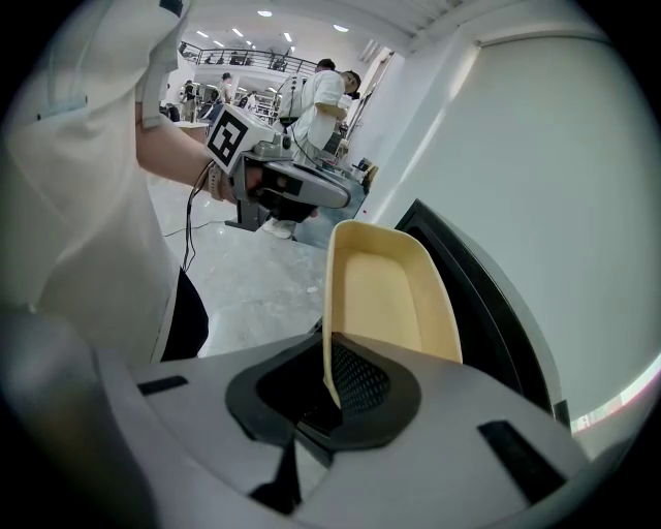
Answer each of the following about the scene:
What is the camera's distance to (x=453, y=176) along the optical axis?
2.420 ft

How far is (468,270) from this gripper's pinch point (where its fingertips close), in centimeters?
16.7

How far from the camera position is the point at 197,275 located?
0.963 meters

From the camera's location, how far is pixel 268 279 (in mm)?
1213

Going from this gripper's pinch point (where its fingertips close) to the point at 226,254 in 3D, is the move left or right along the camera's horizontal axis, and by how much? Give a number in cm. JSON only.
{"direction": "left", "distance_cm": 88.1}

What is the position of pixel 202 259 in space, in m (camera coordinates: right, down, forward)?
(-1.031, -0.008, 1.061)

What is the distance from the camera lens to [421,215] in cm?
22.5

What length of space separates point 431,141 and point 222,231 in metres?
2.017

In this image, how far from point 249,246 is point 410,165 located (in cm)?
160.3

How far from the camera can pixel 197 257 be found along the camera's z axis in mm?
1051

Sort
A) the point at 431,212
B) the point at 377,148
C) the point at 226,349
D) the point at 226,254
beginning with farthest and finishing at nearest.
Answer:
the point at 377,148 > the point at 226,254 > the point at 226,349 > the point at 431,212

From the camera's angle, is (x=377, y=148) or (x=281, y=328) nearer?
(x=281, y=328)

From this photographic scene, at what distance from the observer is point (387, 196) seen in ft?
4.319

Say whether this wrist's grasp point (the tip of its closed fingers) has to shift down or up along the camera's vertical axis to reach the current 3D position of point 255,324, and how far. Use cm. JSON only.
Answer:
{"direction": "down", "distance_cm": 37.1}

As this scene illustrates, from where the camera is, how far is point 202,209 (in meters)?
1.430

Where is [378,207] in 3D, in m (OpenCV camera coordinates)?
(0.457, -0.506, 1.387)

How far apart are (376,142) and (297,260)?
1.537 meters

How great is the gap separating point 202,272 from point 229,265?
0.220 m

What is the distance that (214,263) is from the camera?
1088 mm

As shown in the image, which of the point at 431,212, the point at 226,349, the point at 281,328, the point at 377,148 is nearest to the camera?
the point at 431,212

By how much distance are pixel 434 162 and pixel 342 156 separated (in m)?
2.258

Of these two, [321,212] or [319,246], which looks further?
[319,246]

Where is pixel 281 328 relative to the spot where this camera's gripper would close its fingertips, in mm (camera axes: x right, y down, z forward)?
(-323, 405, 881)

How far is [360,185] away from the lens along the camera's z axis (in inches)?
51.10

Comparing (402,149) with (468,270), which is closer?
(468,270)

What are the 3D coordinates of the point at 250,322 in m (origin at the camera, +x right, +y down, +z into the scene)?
(-0.524, 0.410, 0.923)

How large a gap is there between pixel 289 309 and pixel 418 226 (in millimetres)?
1073
